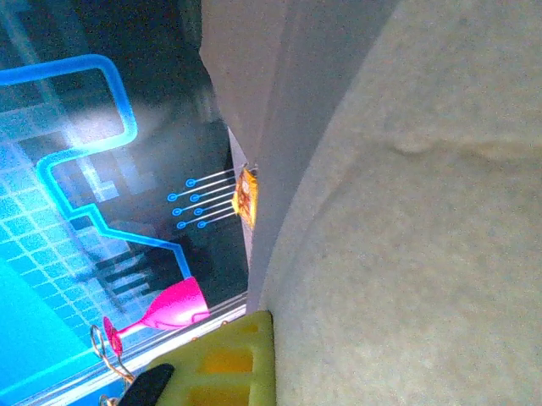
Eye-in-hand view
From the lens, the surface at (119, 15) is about 40 centimetres away.
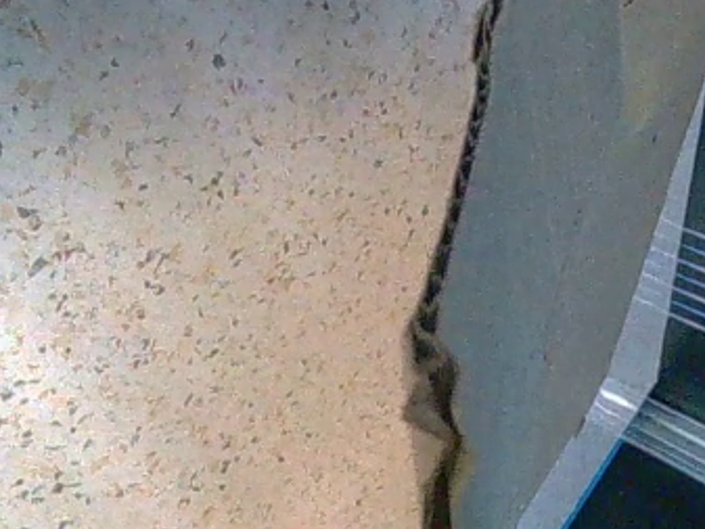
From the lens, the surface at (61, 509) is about 20 centimetres away.
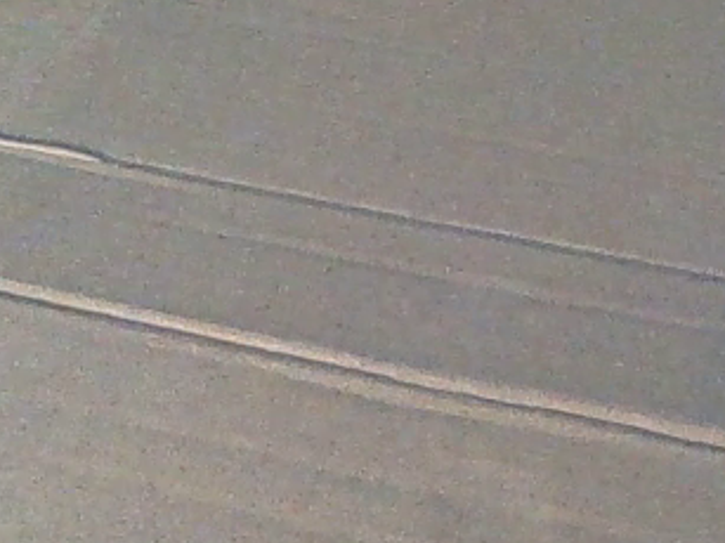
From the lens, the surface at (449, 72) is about 30 centimetres away.
